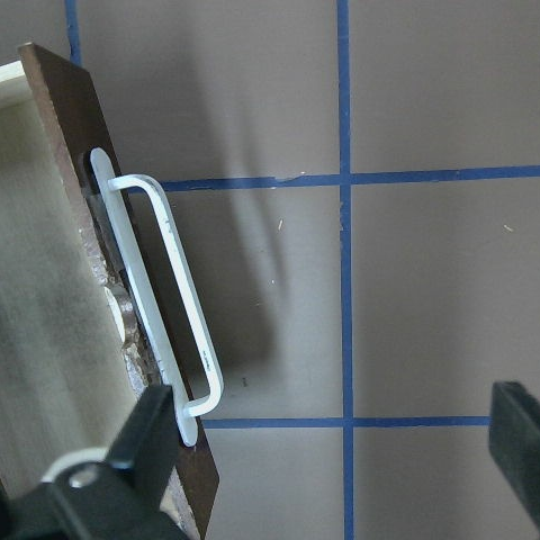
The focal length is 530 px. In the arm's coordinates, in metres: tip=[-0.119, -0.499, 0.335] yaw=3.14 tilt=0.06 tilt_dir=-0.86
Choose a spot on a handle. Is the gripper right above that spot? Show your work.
Handle: pixel (189, 297)
Where the gripper would land: (329, 252)
Offset right in the picture ≈ -0.090 m
Offset up in the picture ≈ -0.007 m
Picture right, in the arm's axes = (cos(yaw), sin(yaw)) = (cos(3.14), sin(3.14)) = (-1.000, 0.002)
Picture up, in the arm's axes = (-sin(yaw), cos(yaw)) = (-0.002, -1.000)
Move = offset right * picture right + offset up * picture up = -0.090 * (-1.000, 0.002) + (-0.007) * (-0.002, -1.000) = (0.090, 0.007) m
Goal = tip + move = (-0.119, -0.499) + (0.090, 0.007) = (-0.029, -0.492) m
Length of the move = sqrt(0.090^2 + 0.007^2) = 0.090 m
Lined up (within 0.02 m)? 0.090 >= 0.02, so no
